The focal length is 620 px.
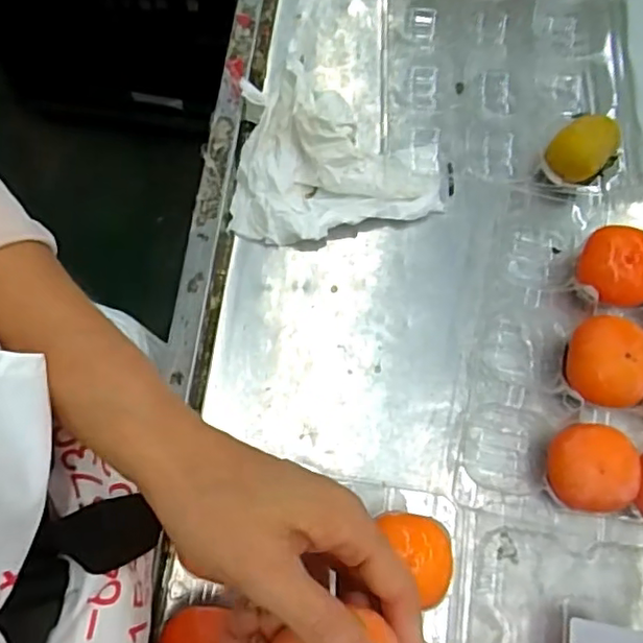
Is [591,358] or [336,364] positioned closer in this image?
[591,358]

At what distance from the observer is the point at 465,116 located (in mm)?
461

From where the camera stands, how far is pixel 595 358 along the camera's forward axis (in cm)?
38.4

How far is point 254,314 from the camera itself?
16.86 inches

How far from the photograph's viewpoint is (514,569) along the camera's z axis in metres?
0.40

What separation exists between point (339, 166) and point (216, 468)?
273 mm

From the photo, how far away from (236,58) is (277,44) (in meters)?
0.04

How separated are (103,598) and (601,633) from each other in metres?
0.28

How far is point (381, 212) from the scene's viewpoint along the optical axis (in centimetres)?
44.6

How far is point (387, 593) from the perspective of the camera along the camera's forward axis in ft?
0.81

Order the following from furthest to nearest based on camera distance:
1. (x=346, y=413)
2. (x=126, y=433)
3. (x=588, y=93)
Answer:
(x=588, y=93), (x=346, y=413), (x=126, y=433)

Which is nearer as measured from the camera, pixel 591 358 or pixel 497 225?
pixel 591 358

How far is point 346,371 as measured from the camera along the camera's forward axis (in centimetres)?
43.1

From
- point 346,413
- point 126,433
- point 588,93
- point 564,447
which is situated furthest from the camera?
point 588,93

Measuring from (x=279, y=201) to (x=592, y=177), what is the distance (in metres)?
0.22

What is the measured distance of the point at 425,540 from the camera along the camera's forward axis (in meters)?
0.37

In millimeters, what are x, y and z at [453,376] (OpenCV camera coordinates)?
(91, 38, 431)

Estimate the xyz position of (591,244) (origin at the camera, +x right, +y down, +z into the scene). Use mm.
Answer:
(182, -52, 421)

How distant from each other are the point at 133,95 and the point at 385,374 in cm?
102.9

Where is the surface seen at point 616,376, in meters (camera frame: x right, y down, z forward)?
(0.180, 0.033, 0.380)

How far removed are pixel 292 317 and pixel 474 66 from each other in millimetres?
239

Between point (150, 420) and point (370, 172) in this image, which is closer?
point (150, 420)

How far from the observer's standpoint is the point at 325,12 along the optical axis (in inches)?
19.59
